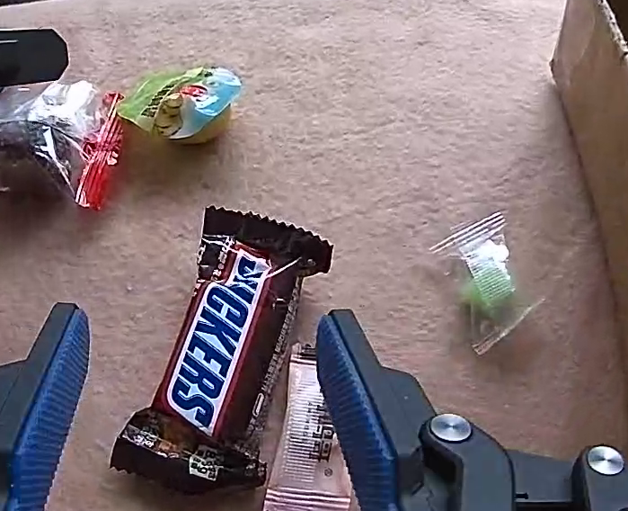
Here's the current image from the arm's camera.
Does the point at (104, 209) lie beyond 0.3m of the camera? no
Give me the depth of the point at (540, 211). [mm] The point at (540, 211) sits about 173mm away.
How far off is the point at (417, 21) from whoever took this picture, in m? 0.217m or so.
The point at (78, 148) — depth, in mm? 181mm or so.
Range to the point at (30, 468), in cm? 7.3cm, roughly.
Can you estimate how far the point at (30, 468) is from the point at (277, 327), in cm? About 8.2cm, straight-line.
